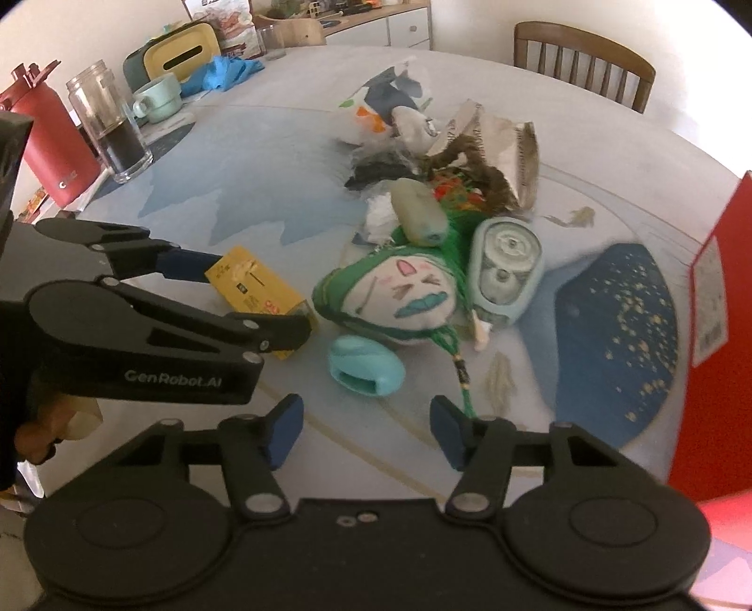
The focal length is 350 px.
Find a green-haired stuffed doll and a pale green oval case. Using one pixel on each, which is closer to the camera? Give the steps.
Green-haired stuffed doll: at (400, 301), depth ≈ 15.7 cm
Pale green oval case: at (419, 214), depth ≈ 18.7 cm
Compare the depths: 15.7 < 18.7
Closer to the camera: green-haired stuffed doll
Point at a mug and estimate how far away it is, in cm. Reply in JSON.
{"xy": [158, 99], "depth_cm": 42.2}
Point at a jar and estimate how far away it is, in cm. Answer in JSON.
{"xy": [111, 127], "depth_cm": 29.6}
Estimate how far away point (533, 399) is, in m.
0.165
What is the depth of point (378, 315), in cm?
16.0
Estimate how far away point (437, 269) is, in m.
0.173
